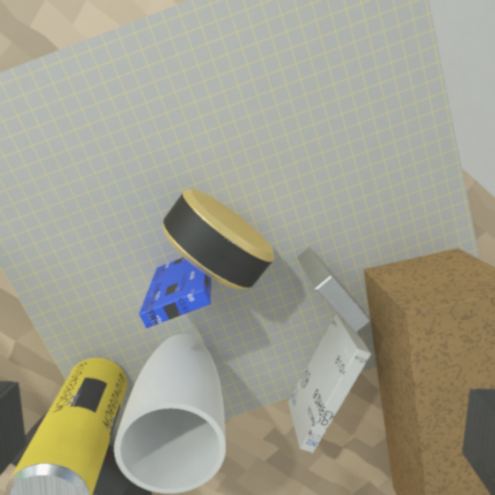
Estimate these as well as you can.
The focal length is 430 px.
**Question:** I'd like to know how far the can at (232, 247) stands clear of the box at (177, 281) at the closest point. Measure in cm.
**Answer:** 0.5cm

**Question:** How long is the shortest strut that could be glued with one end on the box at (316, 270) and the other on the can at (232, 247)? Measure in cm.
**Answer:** 3.1cm

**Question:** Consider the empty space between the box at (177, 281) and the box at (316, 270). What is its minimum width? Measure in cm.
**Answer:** 7.5cm

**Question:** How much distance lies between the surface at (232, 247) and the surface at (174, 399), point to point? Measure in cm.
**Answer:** 10.7cm

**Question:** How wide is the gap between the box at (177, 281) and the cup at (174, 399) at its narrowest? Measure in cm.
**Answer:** 4.2cm

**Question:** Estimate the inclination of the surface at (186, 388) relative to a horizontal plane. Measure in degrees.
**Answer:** 89 deg

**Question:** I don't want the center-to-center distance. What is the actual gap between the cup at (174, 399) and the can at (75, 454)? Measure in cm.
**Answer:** 1.9cm

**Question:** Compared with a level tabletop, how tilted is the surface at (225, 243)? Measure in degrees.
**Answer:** 2 deg

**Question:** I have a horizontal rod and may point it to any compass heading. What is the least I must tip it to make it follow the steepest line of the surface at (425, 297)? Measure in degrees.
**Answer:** 90 deg

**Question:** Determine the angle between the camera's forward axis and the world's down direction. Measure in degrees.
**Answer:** 17 deg

